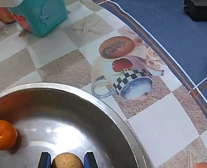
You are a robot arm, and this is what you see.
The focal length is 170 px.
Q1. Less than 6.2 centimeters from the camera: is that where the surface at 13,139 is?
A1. no

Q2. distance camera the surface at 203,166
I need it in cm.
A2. 14.3 centimeters

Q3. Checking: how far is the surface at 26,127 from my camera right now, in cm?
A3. 17.5 centimeters

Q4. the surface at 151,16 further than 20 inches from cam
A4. no

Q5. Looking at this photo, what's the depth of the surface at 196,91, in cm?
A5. 18.8 centimeters

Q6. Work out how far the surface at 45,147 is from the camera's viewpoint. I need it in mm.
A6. 164 millimeters

